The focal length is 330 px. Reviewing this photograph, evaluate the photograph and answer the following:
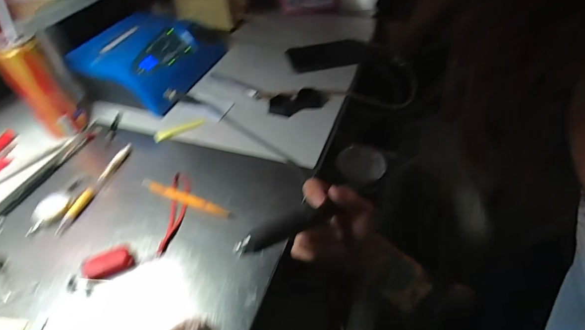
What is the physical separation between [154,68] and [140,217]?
26.9 centimetres

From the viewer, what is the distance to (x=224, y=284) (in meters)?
0.332

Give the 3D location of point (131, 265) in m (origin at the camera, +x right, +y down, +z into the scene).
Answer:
(-0.167, 0.104, 0.345)

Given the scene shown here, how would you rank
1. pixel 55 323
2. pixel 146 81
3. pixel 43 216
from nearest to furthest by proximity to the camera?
pixel 55 323
pixel 43 216
pixel 146 81

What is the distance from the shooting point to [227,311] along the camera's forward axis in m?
0.313

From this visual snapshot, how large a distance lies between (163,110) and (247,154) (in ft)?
0.568

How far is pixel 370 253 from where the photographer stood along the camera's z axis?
38.1 cm

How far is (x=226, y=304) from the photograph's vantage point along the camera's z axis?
0.317 meters

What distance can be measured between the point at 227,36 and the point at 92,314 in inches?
23.32

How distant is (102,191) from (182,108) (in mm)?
184

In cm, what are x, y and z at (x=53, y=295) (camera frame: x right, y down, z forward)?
(-23.2, 12.6, 32.4)

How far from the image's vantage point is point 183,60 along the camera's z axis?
593 mm

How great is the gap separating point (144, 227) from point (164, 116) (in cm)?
21.8

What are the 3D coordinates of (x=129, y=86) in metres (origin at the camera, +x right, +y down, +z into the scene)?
(-0.252, -0.121, 0.515)

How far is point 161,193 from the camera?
1.343 ft

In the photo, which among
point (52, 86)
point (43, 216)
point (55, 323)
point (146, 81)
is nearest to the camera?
point (55, 323)

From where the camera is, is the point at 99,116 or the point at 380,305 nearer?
the point at 380,305

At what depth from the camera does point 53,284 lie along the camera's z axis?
0.335 meters

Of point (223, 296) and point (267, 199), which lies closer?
point (223, 296)

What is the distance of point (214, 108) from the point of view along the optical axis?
0.535 meters

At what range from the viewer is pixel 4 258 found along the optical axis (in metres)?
0.353

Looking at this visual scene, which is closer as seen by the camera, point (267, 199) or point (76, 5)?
point (267, 199)

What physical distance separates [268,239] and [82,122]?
1.303 ft
